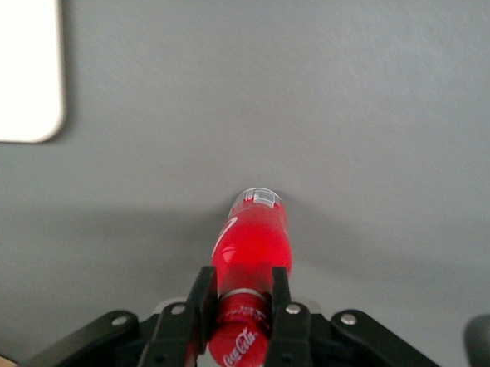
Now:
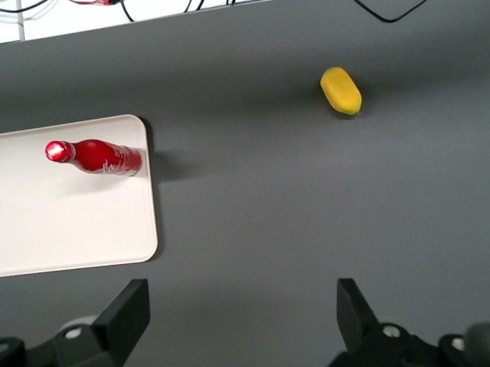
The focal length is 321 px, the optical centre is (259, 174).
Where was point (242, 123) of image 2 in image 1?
out of view
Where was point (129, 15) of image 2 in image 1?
out of view
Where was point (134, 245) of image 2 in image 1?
[27, 108]
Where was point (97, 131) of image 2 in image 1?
out of view
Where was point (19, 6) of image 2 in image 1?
out of view
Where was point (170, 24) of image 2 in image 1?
out of view
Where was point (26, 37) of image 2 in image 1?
out of view
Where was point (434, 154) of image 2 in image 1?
out of view
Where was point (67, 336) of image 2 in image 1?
on the gripper
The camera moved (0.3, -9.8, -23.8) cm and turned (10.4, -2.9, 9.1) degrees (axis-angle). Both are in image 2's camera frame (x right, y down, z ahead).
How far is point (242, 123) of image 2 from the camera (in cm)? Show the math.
In image 1: out of view, so can't triangulate
Depth by eye: about 57.3 cm
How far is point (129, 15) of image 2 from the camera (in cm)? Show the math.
In image 1: out of view, so can't triangulate
Depth by eye: about 60.4 cm
